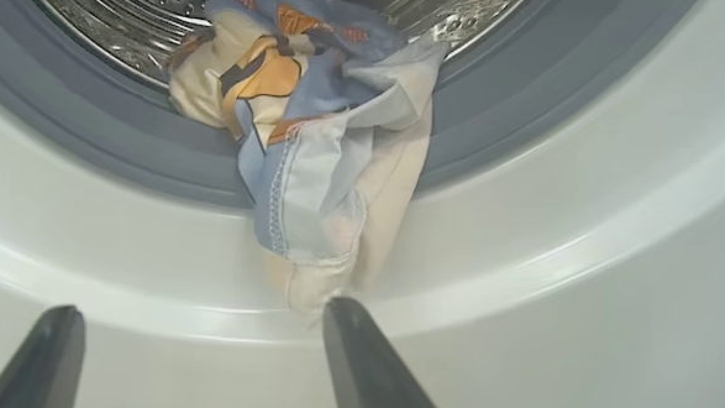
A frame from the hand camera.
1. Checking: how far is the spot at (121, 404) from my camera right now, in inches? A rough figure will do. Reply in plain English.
Relative to the camera, the spot at (121, 404) sits at a depth of 14 in.
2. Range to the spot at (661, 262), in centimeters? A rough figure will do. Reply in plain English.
The spot at (661, 262) appears at a camera distance of 33 cm.
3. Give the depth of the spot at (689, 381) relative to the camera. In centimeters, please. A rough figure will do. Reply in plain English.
From the viewpoint of this photo, the spot at (689, 381) is 41 cm away.
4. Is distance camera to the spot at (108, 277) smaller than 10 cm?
No.
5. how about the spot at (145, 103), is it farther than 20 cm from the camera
Yes.
